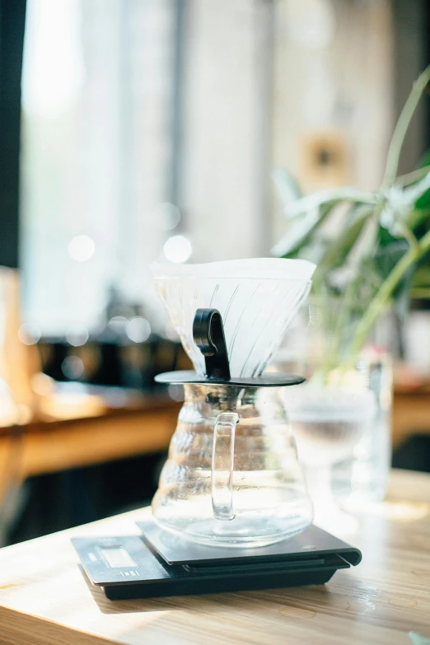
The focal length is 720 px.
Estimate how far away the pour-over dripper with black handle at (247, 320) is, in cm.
62.5
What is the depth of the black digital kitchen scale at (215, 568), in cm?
57.9
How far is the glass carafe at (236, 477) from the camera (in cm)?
61.4
